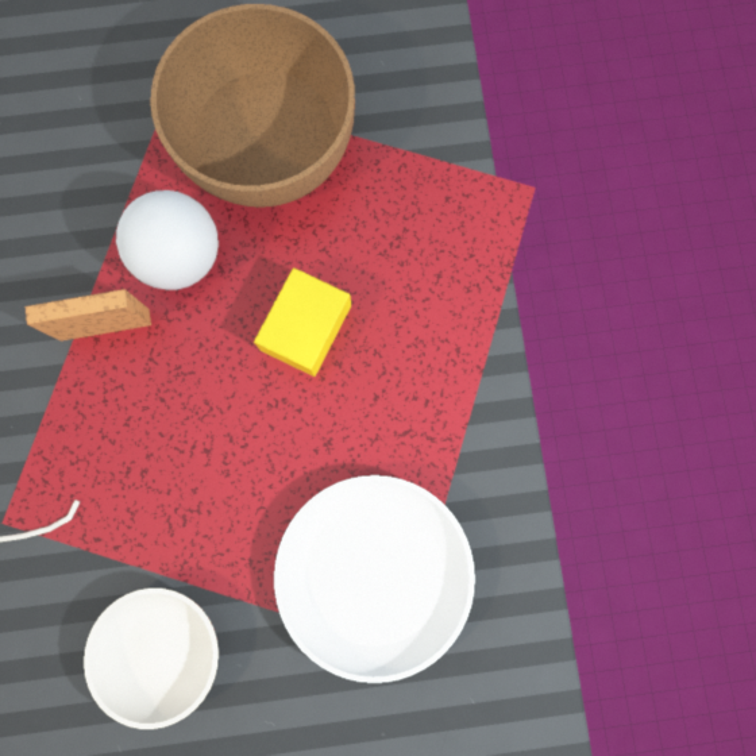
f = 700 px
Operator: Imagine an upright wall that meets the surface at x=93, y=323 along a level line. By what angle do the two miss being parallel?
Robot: 0°.
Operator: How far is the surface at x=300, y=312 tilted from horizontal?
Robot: 0°.
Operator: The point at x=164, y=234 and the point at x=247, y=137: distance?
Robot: 124 millimeters.
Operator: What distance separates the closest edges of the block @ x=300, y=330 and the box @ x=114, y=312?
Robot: 82 millimeters.
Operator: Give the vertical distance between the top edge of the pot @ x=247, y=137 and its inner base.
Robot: 53 millimeters.
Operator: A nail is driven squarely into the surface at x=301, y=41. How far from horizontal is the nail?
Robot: 9°.
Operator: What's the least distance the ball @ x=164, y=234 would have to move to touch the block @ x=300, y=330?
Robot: 52 millimeters.
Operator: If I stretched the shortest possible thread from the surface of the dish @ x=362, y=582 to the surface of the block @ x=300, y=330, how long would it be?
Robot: 77 millimeters.
